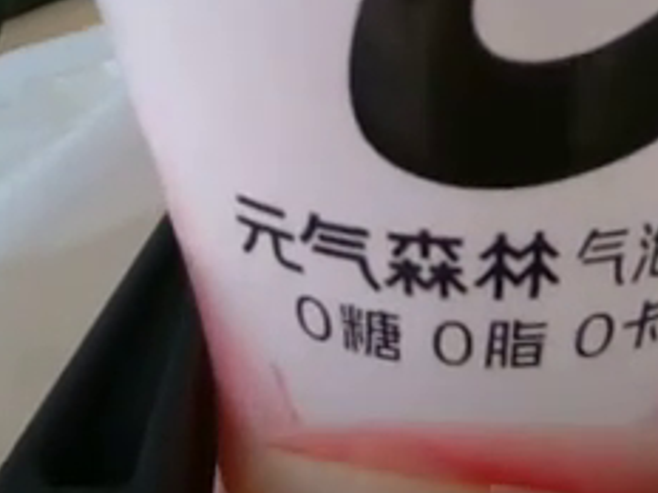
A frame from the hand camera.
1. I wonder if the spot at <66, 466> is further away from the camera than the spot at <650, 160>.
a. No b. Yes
b
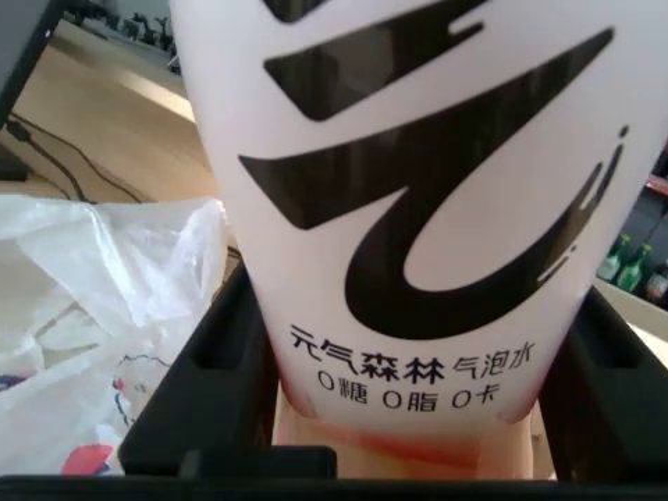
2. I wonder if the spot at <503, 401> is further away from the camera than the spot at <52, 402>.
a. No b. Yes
a
